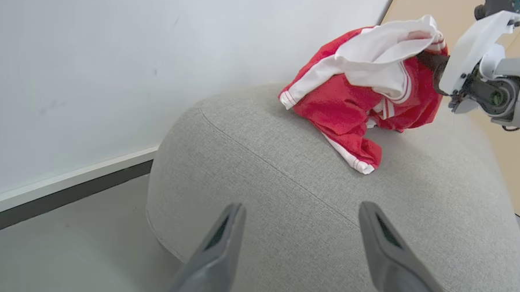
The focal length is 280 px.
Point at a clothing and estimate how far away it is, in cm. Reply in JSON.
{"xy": [364, 84], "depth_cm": 35.8}
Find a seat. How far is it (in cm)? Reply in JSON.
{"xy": [329, 245], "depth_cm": 31.3}
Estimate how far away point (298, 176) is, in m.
0.34
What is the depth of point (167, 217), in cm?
40.7
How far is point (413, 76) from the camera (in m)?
0.37
